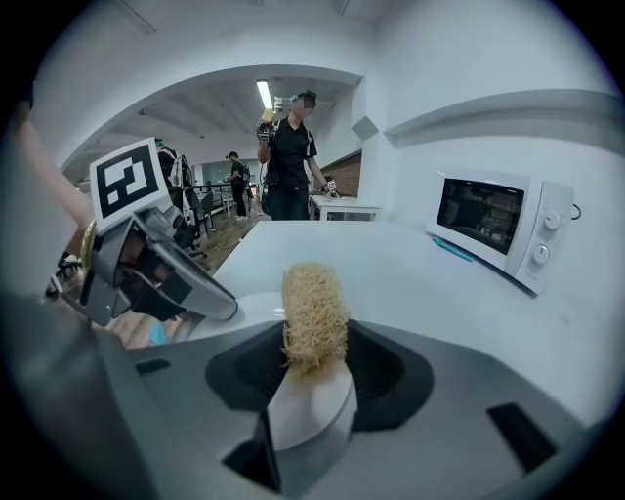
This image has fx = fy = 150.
Need the camera-distance difference: the plate at (248, 304) minus the sponge at (312, 312). [inches] Digits only. 2.3
How far into the scene is the spot at pixel (361, 168), counting from the camera in inches? Digits only. 61.7
the depth at the spot at pixel (287, 223) in inches? Digits only. 21.0
